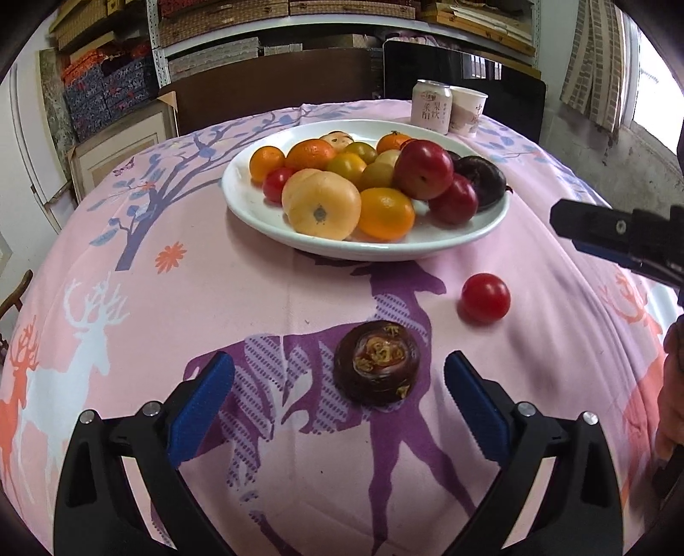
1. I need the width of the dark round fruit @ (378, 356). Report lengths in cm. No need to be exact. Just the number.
4
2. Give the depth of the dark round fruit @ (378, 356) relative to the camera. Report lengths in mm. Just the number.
109
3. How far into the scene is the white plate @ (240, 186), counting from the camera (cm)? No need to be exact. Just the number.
21
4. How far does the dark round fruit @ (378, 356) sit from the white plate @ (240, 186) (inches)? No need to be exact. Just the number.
7
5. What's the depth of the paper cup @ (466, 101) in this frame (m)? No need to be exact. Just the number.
0.31
